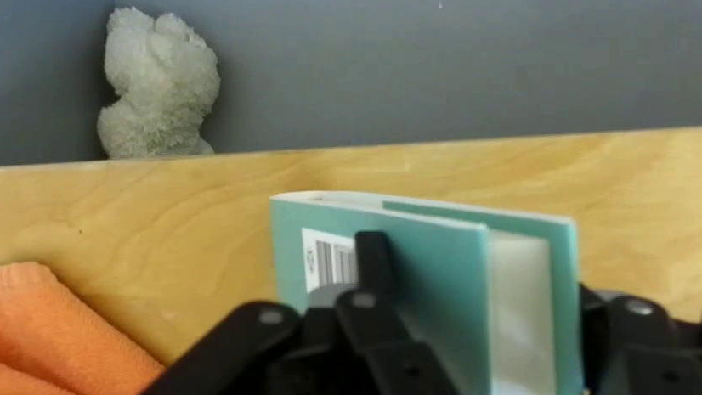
**Question:** How far apart, point to point, are pixel [689, 389] and the towel at [0, 376]?
**Answer:** 299 mm

**Question:** Can you measure pixel [424, 71] to pixel [65, 375]?
**Answer:** 327 mm

**Question:** Let me know the depth of pixel [226, 179].
**Answer:** 285 mm

